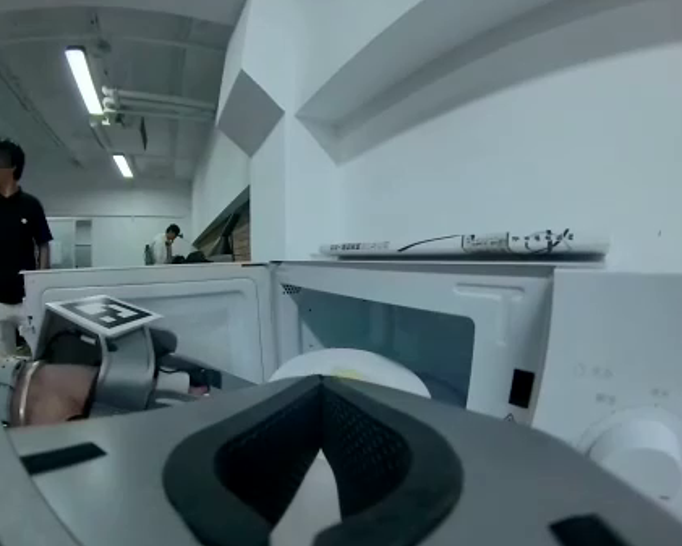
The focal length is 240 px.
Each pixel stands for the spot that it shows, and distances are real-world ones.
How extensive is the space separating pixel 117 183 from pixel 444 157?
5.555 m

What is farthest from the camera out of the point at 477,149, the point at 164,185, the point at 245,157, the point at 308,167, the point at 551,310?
the point at 164,185

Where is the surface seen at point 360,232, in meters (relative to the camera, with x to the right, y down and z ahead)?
(0.060, -0.123, 0.739)

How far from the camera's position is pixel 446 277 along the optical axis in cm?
15.0

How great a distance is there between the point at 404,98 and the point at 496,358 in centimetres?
66.4

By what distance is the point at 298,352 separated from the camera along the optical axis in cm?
38.5

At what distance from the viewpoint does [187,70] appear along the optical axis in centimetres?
201.7

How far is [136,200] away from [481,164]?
5427 mm

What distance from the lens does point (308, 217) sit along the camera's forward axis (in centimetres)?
74.8

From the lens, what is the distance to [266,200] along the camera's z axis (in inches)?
33.36

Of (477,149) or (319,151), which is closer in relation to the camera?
(477,149)

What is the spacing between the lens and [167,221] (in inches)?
159.55

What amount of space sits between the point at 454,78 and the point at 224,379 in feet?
2.202

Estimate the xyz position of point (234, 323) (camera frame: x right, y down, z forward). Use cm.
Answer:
(-15.4, 7.4, 33.4)

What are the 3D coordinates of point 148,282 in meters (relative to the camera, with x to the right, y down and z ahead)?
(-0.247, 0.015, 0.263)

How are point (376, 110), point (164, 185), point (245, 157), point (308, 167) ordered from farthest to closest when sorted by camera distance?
point (164, 185) > point (245, 157) > point (308, 167) > point (376, 110)

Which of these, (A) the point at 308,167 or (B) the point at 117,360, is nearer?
(B) the point at 117,360

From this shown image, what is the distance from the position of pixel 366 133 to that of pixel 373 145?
0.177 ft

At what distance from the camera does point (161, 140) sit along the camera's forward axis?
308.6 centimetres

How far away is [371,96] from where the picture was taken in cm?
62.0

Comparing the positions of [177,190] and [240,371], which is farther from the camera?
[177,190]

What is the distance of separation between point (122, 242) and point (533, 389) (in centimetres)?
551.2

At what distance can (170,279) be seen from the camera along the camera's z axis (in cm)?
28.0
